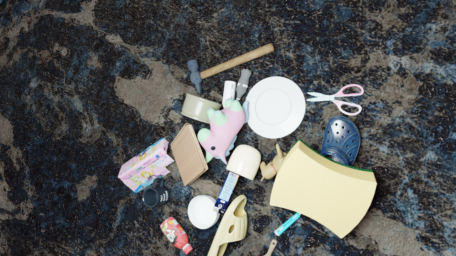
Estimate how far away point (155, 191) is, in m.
1.164
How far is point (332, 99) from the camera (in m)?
1.000
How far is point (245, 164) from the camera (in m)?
1.025
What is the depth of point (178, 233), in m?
1.129
